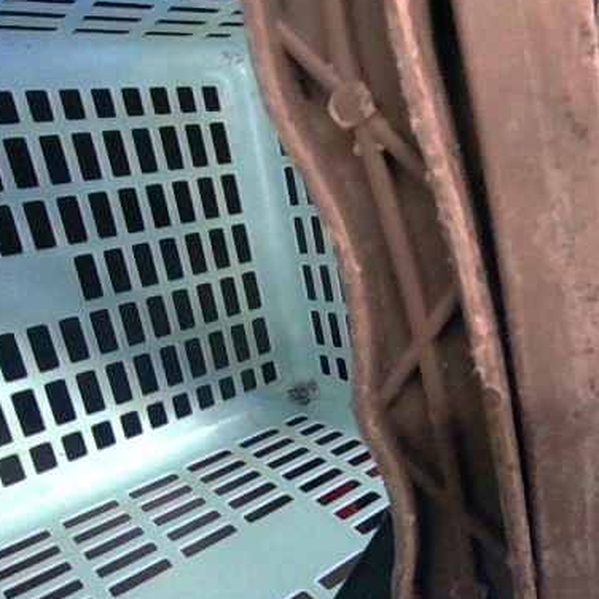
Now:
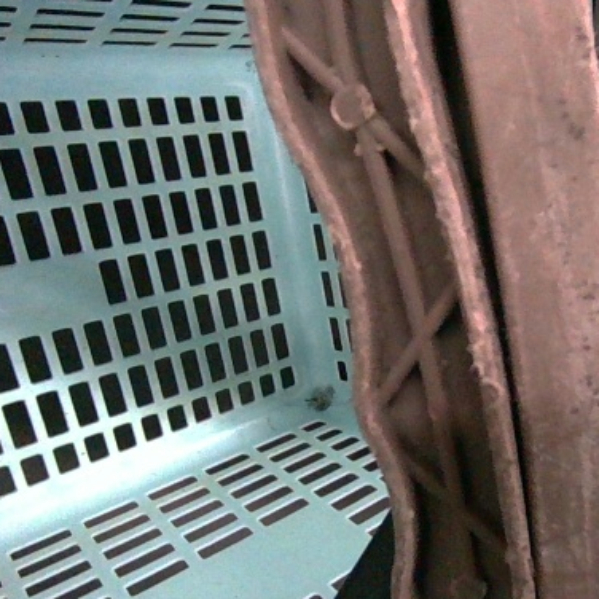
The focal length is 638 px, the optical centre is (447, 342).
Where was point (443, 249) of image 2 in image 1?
moved
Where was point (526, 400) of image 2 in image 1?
moved
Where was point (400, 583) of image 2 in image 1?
on the gripper
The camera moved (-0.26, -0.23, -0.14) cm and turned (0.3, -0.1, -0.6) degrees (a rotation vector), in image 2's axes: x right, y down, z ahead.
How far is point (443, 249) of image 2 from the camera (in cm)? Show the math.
Match in image 1: it moved, so can't triangulate
Depth ≈ 7.4 cm
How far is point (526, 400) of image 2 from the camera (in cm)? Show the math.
Match in image 1: it moved, so can't triangulate
Depth ≈ 6.9 cm
